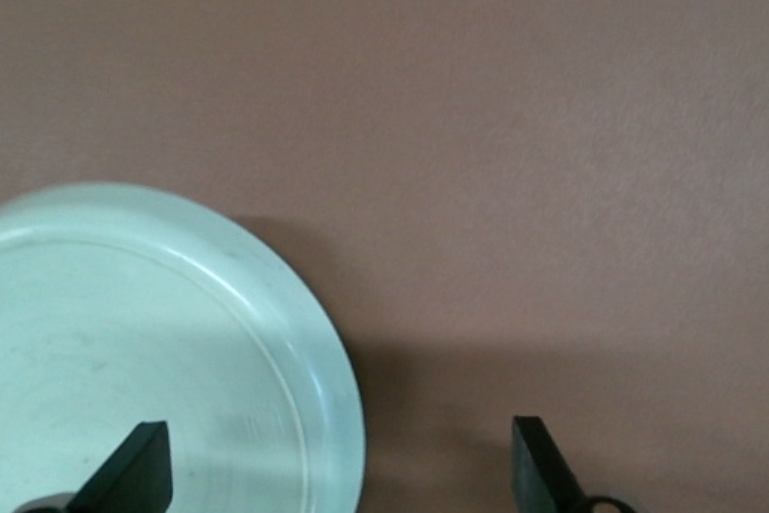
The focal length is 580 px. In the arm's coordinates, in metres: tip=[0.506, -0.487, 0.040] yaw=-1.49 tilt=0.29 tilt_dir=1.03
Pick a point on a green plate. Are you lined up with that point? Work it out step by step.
Green plate: at (109, 355)
Where the gripper would land: (383, 390)
Offset right in the picture ≈ -0.086 m
Offset up in the picture ≈ 0.017 m
Picture right, in the arm's axes = (cos(yaw), sin(yaw)) = (cos(-1.49), sin(-1.49)) = (0.081, -0.997)
Picture up, in the arm's axes = (-sin(yaw), cos(yaw)) = (0.997, 0.081)
Move = offset right × picture right + offset up × picture up = -0.086 × (0.081, -0.997) + 0.017 × (0.997, 0.081) = (0.010, 0.087) m
Goal = tip + move = (0.506, -0.487) + (0.010, 0.087) = (0.516, -0.400) m
Distance to move = √(0.010² + 0.087²) = 0.088 m
Lined up (within 0.02 m)? 0.088 ≥ 0.02, so no
